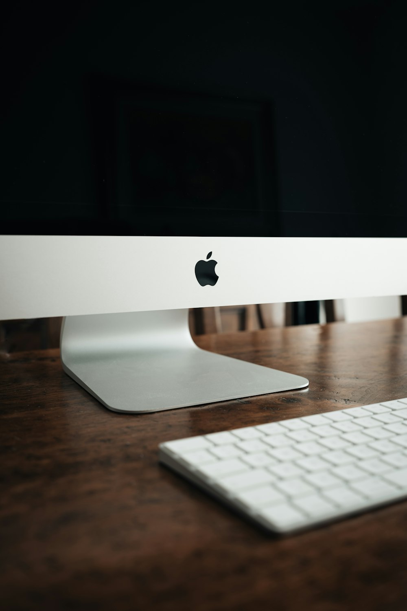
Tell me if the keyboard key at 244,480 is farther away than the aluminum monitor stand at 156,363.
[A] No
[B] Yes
A

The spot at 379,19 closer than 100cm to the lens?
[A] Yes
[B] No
A

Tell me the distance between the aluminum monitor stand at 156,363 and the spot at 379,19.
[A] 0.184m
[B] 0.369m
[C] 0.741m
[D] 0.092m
B

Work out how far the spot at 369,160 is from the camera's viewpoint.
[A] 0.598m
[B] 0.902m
A

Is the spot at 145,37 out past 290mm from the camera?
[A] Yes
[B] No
A

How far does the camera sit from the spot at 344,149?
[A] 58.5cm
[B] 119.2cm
A

